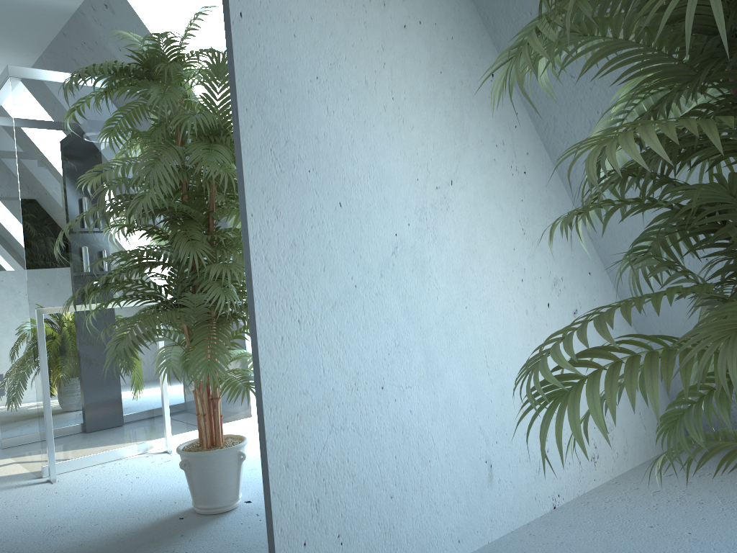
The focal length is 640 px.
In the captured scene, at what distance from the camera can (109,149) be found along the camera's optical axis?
4.43 feet

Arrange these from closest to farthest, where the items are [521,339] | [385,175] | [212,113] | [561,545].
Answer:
[212,113]
[385,175]
[561,545]
[521,339]

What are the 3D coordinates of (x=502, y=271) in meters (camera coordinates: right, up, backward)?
(0.45, 0.02, -2.16)

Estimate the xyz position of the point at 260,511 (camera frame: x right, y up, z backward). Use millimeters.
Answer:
(-258, -564, -1533)

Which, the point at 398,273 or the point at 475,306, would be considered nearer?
the point at 398,273

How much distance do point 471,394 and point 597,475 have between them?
2.65 ft

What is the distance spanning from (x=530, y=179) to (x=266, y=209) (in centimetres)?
112

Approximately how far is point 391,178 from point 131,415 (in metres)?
0.95

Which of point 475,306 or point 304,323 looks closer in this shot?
point 304,323

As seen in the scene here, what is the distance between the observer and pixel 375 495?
1.74 m

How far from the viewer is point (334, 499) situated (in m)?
1.65

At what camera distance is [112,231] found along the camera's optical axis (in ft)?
4.41

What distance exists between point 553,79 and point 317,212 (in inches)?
40.5

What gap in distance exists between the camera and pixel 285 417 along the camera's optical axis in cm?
157

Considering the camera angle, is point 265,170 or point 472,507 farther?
point 472,507

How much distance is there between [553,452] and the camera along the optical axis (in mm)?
2287

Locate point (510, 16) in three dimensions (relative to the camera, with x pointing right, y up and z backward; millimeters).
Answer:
(466, 853, -2092)

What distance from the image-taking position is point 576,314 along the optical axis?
7.98 feet

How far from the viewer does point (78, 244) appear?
130 centimetres

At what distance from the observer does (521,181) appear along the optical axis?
7.40 feet

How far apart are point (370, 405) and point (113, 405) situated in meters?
0.69

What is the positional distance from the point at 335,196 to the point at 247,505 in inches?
31.7

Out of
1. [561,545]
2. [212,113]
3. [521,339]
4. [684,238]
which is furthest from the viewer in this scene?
[521,339]
